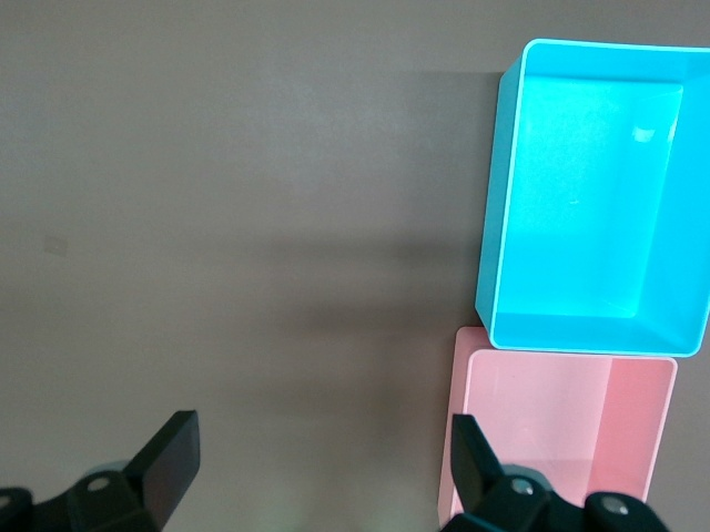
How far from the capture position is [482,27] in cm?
49.4

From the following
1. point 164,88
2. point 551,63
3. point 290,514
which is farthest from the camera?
point 290,514

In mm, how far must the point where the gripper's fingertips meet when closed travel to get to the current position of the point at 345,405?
462

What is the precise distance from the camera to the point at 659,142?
0.521m

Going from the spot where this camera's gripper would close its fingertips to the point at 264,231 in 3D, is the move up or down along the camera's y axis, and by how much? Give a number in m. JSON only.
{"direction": "up", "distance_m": 0.107}

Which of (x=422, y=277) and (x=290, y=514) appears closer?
(x=422, y=277)

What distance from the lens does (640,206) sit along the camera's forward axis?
0.540 meters

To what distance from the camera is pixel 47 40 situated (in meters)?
0.499

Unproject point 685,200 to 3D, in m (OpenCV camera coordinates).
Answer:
(0.384, -0.080, 0.499)

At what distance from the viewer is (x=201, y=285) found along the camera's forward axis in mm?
566

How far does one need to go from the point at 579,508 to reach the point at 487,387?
1.700ft

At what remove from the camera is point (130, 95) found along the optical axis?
51.2 centimetres

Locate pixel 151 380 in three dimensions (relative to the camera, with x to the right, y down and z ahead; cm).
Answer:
(-28.9, 15.9, 59.8)

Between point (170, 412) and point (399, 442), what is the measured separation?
1.091 feet

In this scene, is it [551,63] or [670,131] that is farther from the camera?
[670,131]

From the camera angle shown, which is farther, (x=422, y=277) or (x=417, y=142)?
(x=422, y=277)

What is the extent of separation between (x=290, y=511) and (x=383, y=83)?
24.47 inches

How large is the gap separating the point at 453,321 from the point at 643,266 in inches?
10.18

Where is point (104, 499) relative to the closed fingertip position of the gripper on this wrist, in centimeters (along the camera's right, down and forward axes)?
(-4.9, -0.5, -6.3)

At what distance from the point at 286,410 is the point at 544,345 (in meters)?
0.355

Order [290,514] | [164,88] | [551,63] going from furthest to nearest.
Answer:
1. [290,514]
2. [164,88]
3. [551,63]

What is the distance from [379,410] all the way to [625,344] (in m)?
0.322

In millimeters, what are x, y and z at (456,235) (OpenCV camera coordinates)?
(126, -41, 550)

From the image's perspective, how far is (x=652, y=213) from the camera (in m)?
0.541

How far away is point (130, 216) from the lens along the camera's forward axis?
21.48 inches

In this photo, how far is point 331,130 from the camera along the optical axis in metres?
0.521

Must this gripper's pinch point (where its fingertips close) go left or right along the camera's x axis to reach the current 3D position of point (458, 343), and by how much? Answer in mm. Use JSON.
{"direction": "right", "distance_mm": 142}
